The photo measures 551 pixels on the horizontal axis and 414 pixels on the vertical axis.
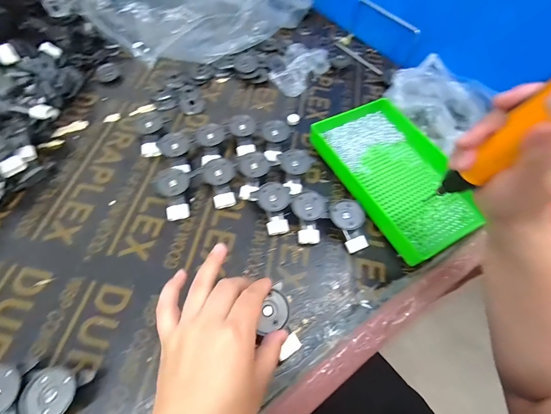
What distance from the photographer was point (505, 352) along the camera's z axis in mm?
319

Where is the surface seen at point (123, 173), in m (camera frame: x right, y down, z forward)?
(-0.222, -0.049, 0.419)

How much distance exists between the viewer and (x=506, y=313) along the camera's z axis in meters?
0.30

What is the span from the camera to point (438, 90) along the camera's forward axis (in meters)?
0.51

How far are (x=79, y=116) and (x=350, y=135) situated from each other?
17.42 inches

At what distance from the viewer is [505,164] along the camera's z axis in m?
0.24

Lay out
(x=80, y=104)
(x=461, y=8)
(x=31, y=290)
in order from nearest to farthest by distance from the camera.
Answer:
(x=31, y=290) → (x=461, y=8) → (x=80, y=104)

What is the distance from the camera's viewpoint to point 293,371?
0.30 meters

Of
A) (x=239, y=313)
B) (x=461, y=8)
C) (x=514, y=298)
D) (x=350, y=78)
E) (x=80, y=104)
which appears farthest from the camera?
(x=350, y=78)

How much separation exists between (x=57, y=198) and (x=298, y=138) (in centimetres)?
35.8

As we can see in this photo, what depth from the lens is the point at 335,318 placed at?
1.097 feet

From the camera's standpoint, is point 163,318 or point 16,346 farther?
point 16,346

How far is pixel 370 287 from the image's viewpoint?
0.35 metres

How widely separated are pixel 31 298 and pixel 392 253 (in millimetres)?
435

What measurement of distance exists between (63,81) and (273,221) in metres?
0.42

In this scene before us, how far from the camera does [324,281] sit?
0.36 meters

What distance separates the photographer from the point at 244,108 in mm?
508

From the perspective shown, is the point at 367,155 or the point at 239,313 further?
the point at 367,155

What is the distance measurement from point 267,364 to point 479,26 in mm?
527

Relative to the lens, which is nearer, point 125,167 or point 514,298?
point 514,298

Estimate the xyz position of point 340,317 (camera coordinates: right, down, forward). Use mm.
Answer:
(75, 129, 334)

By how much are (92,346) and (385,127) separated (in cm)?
49.8

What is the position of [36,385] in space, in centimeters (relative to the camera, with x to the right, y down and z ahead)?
(-21.6, 16.1, 26.0)
